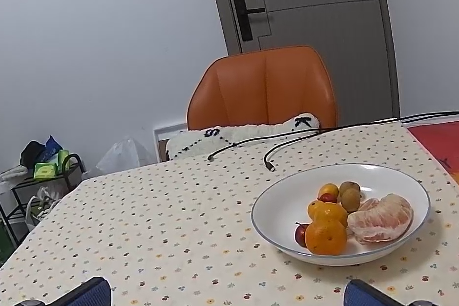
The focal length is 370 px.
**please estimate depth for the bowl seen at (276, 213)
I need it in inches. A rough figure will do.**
18

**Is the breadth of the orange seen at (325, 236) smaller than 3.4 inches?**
yes

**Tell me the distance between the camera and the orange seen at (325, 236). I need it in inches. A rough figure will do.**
14

